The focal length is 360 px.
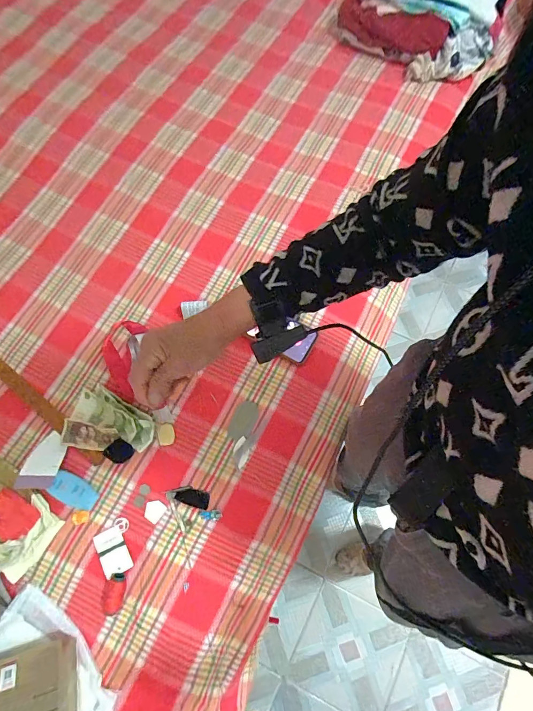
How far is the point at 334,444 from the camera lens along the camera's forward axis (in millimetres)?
654

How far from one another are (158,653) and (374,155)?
1.077 m

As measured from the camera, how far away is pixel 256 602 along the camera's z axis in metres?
0.551

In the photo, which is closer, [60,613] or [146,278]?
[60,613]

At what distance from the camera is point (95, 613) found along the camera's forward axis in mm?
526

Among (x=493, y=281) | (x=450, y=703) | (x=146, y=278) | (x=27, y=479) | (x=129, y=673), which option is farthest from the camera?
(x=450, y=703)

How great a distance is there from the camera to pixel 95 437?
62.8 centimetres

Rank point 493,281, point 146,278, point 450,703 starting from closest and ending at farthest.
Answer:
point 493,281
point 146,278
point 450,703

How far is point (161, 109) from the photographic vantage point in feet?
3.241

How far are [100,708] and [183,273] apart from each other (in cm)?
72.3

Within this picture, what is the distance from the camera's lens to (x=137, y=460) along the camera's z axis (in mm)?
611

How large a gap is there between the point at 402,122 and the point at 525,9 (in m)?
0.670

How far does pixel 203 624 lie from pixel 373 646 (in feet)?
2.665

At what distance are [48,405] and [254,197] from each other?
2.004ft

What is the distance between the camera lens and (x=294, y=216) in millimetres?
823

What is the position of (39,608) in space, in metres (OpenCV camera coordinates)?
(-0.353, 0.396, 0.529)

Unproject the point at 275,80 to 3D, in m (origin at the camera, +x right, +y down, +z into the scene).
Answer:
(0.026, -0.732, 1.049)

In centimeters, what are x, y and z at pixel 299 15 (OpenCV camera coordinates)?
(10.0, -99.4, 117.1)

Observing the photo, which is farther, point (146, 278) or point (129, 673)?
point (146, 278)

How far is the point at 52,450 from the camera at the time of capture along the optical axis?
615 millimetres

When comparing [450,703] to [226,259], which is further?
[450,703]

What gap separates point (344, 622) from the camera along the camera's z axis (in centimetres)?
103.9

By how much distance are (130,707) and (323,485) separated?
43.4cm
